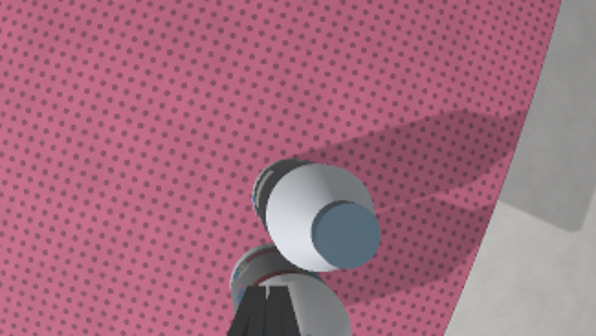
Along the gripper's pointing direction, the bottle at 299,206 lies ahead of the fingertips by twelve centimetres.
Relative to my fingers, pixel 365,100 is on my right.
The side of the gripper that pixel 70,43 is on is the left.
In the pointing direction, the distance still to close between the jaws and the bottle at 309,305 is ten centimetres.
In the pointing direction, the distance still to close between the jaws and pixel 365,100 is twenty-nine centimetres.
